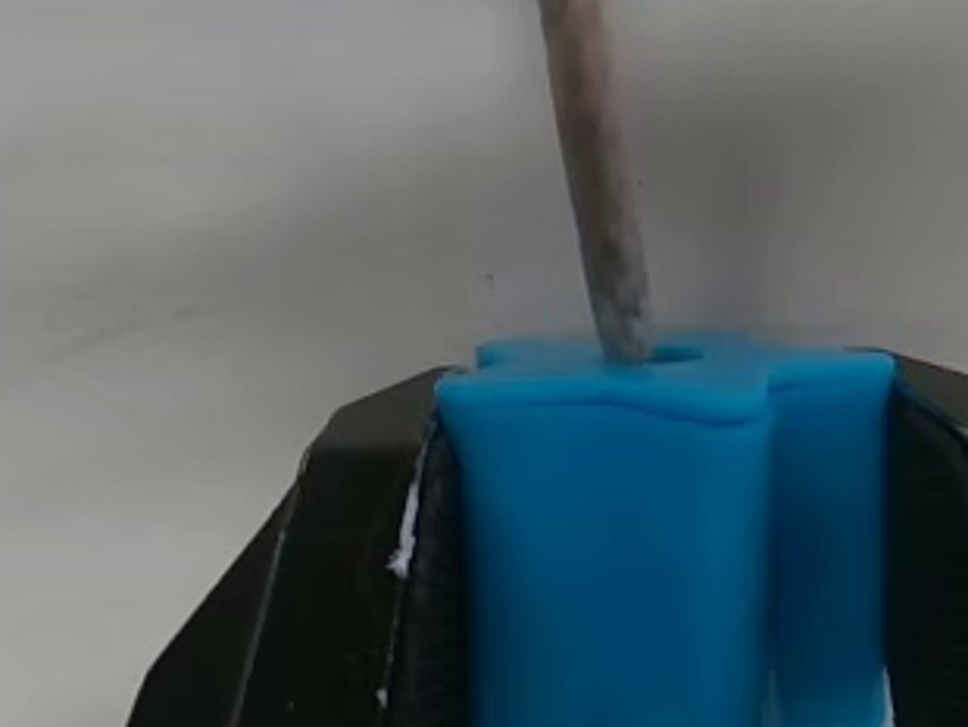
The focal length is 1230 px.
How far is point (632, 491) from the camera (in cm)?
7.9
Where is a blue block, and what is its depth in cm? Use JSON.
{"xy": [672, 522], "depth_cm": 7.9}
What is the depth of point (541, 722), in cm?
8.3
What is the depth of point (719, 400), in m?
0.078
